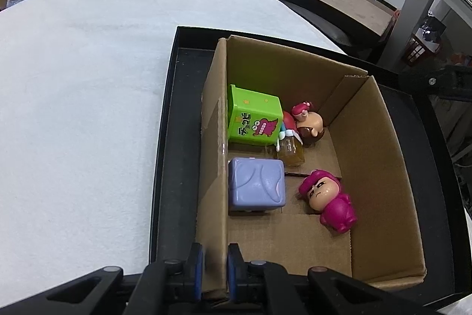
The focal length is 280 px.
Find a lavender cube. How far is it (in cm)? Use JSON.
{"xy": [256, 181], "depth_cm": 21.4}
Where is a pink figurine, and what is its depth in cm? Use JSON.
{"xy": [321, 189], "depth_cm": 22.8}
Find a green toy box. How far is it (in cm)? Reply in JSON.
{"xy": [255, 115], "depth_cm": 23.5}
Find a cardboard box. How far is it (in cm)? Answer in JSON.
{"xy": [359, 148], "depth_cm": 24.9}
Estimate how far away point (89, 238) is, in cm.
22.0
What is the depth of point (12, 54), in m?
0.300
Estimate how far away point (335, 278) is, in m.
0.084
